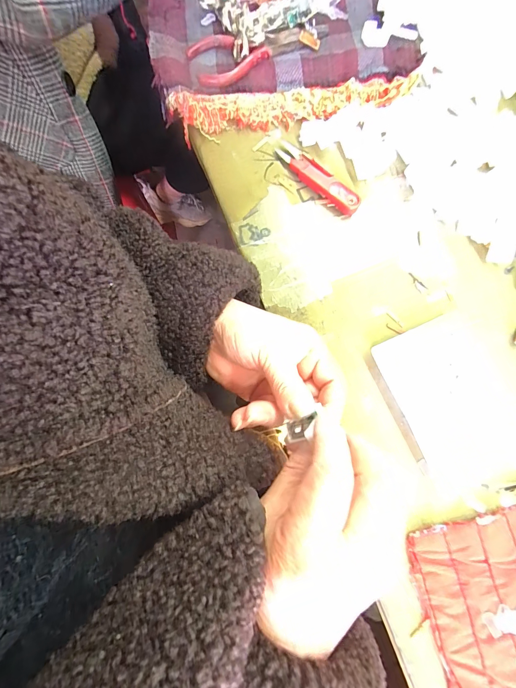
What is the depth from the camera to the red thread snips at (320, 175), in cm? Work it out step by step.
Edges: (276, 147), (356, 211)
Actual size across the line of sight ≈ 10.6 cm
Apparent size = √((356 - 276)² + (211 - 147)²) = 102 px
Focal length ≈ 300 px
Distance = focal length · actual size / apparent size = 300 · 10.6 / 102 = 31.2 cm
